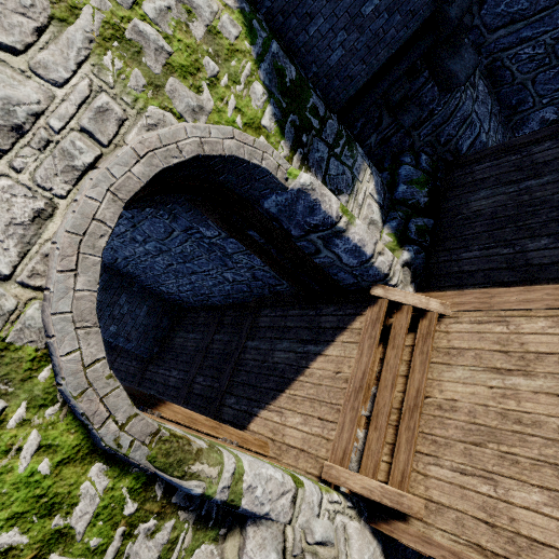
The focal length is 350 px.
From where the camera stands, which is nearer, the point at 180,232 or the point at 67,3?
the point at 67,3

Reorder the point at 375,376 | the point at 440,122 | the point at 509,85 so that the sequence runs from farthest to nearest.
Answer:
the point at 509,85 → the point at 440,122 → the point at 375,376

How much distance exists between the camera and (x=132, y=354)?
39.2 ft

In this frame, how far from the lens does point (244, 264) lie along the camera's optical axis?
626 cm

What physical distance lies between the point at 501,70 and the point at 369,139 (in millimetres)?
3751

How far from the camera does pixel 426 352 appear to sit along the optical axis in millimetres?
4664

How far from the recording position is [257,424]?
544cm

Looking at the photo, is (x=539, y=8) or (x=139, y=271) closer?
(x=539, y=8)

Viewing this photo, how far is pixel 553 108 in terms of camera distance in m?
7.61

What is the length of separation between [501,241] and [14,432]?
5.81 m

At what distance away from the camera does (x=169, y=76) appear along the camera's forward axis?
127 inches

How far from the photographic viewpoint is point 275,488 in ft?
10.9

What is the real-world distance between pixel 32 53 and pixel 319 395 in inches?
187

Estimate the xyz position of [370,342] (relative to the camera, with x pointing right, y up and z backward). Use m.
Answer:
(1.26, -0.88, -4.81)

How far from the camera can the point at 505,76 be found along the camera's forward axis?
24.2ft

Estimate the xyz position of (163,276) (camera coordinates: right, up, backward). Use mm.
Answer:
(-3086, 64, -9080)

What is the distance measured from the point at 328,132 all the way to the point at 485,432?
416 centimetres

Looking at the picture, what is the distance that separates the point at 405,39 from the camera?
4.93 m

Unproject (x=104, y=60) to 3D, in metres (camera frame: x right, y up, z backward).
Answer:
(-1.45, 1.80, -2.83)

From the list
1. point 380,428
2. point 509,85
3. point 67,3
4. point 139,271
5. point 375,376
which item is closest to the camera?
point 67,3

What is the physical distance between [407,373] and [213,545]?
3.14m

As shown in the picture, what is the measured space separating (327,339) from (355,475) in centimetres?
194

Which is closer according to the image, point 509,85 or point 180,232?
point 180,232
